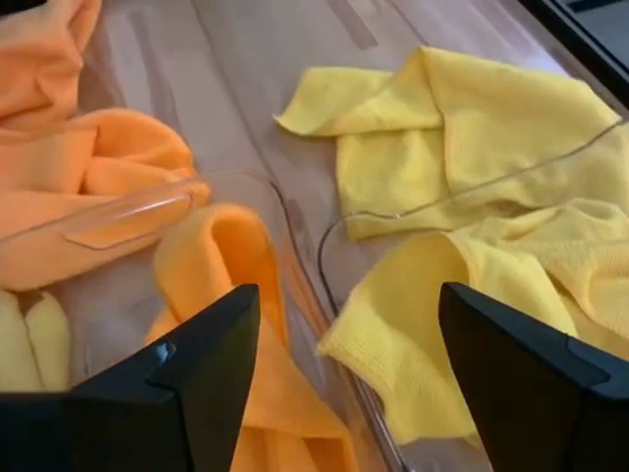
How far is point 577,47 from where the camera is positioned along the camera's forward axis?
0.439 m

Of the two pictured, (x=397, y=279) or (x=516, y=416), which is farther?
(x=397, y=279)

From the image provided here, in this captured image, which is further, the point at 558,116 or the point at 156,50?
the point at 156,50

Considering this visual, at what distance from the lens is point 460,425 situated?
0.219 m

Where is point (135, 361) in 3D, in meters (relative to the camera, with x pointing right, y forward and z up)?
(-0.027, 0.064, -0.019)

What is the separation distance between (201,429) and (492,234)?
0.839ft

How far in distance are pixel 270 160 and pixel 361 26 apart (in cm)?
20.2

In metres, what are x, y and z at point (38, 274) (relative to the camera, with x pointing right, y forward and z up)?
(-0.189, 0.294, -0.026)

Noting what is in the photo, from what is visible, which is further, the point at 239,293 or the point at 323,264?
the point at 323,264

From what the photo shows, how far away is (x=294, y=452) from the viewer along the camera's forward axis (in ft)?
0.743

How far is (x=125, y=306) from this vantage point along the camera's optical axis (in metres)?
0.316

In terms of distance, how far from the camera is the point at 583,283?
0.224 metres

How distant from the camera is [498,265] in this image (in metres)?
0.204

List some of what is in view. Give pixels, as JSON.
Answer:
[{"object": "orange towel", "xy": [224, 283]}]

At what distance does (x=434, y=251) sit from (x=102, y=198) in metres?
0.240

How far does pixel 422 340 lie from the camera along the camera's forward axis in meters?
0.222

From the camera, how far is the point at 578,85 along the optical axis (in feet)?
1.215

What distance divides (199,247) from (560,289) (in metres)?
0.194
